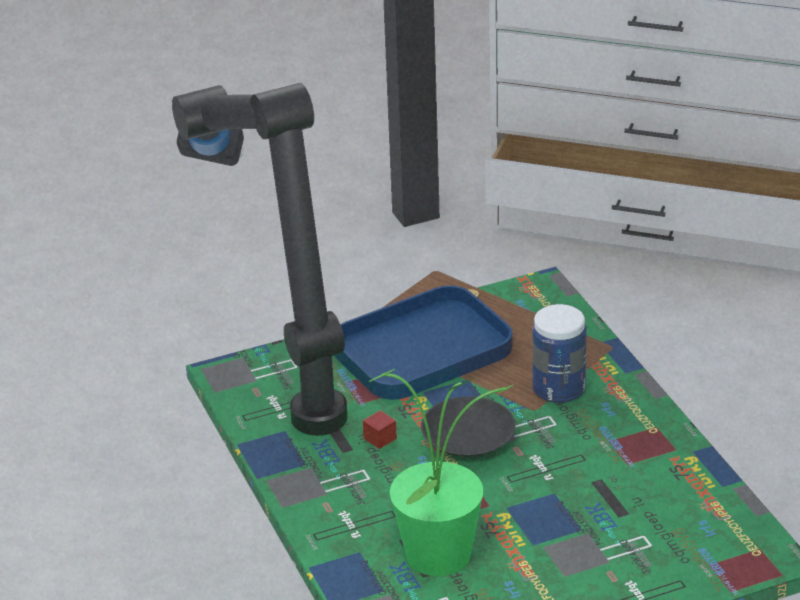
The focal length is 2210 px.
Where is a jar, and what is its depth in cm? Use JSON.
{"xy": [559, 354], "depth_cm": 336.4}
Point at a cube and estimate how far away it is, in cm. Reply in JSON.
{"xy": [379, 429], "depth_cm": 332.8}
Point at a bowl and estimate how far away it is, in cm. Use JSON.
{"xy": [472, 428], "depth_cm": 337.4}
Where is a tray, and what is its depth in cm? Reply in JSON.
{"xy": [423, 341], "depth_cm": 356.5}
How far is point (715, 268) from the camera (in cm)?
510.1
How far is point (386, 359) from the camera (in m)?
3.528
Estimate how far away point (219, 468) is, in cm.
456.0
